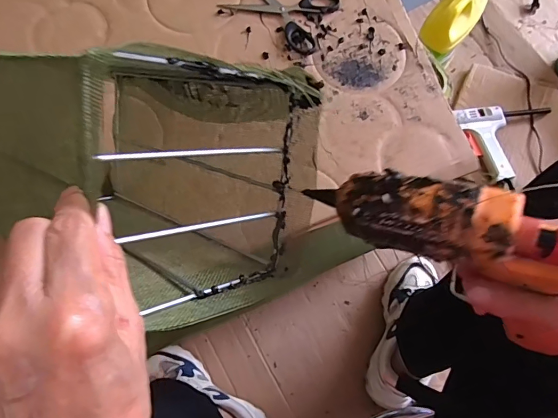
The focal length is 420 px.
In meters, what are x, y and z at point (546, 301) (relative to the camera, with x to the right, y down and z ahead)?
(0.153, 0.053, 0.238)

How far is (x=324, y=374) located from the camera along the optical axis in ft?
2.421

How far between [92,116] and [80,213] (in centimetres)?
30.3

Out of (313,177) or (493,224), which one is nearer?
(493,224)

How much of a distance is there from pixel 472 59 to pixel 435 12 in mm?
247

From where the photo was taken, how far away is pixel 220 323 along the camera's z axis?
75.6cm

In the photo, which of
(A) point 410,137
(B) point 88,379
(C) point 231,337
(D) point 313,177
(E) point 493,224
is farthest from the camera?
(C) point 231,337

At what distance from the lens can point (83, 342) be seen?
5.95 inches

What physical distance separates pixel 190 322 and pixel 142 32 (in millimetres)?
425

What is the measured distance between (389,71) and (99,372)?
479mm

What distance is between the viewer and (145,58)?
205 millimetres

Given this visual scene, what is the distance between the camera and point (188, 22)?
540mm

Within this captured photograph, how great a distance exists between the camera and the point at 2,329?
0.481 feet

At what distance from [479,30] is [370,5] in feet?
1.743

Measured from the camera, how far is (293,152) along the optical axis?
11.63 inches

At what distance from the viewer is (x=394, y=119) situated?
1.646 ft

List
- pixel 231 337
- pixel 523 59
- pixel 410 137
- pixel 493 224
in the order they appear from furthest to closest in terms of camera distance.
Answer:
pixel 523 59 > pixel 231 337 > pixel 410 137 > pixel 493 224

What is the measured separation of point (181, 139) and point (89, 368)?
36.5cm

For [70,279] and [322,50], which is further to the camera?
[322,50]

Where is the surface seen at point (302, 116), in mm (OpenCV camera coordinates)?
(16, -63, 286)

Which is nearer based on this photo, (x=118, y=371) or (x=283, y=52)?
(x=118, y=371)

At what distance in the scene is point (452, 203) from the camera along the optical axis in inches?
8.95

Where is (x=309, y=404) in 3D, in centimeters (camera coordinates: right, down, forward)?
(5.4, 33.6, 72.0)
